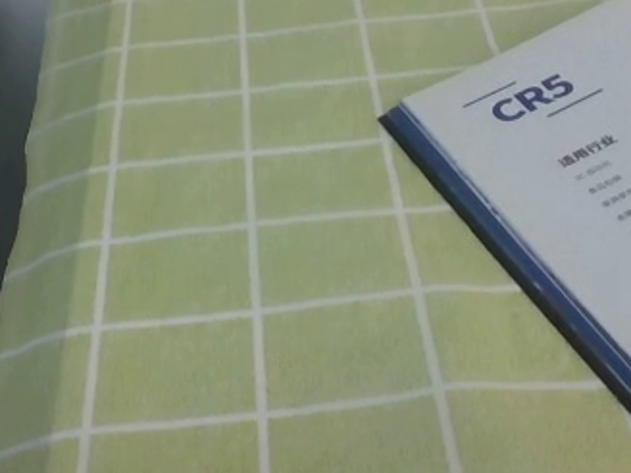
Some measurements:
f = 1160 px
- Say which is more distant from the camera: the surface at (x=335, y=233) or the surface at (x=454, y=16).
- The surface at (x=454, y=16).
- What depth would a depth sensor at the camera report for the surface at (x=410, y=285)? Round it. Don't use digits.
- Thirty-six centimetres.
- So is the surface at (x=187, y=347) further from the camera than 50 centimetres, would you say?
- No.
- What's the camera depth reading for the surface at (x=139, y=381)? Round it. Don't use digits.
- Thirty-four centimetres.
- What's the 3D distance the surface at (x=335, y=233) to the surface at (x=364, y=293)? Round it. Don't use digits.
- Three centimetres.
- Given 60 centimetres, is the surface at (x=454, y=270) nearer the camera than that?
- Yes.
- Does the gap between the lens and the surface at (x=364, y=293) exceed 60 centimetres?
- No.
